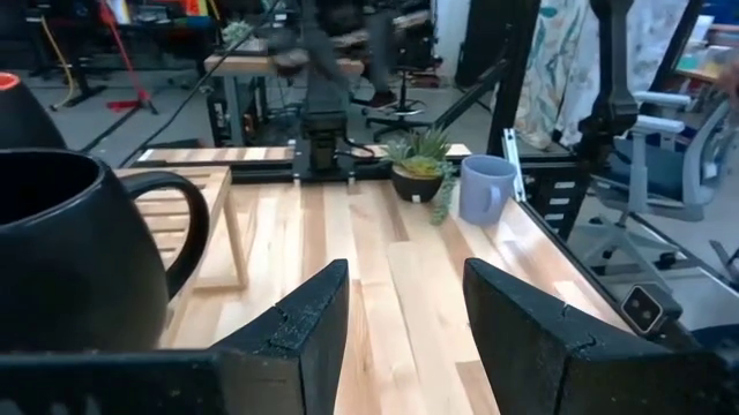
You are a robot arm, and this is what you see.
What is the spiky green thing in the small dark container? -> a succulent plant
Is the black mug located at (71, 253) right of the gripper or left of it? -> left
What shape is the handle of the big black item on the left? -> a curved loop
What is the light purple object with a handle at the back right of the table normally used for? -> holding drinks
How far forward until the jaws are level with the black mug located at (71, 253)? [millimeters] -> 27 mm
